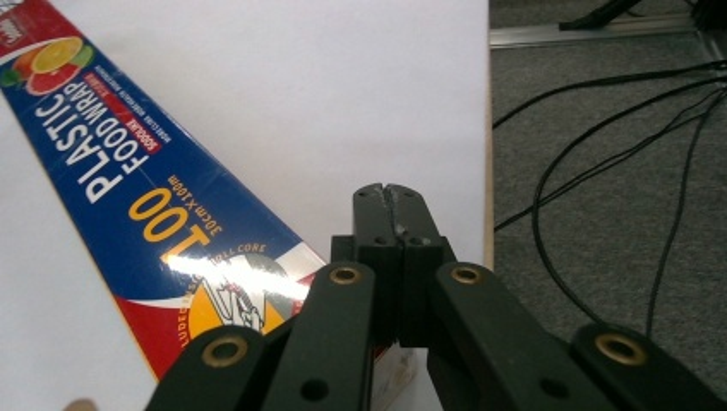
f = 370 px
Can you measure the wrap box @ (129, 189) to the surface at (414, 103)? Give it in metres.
roughly 0.141 m
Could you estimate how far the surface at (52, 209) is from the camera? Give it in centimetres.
roughly 22.0 cm
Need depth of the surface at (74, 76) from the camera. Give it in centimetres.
roughly 20.8 cm
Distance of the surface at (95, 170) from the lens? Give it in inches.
roughly 6.6 in
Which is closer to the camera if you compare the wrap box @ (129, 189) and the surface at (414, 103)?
the wrap box @ (129, 189)
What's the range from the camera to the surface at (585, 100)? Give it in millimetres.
roughly 1152 mm
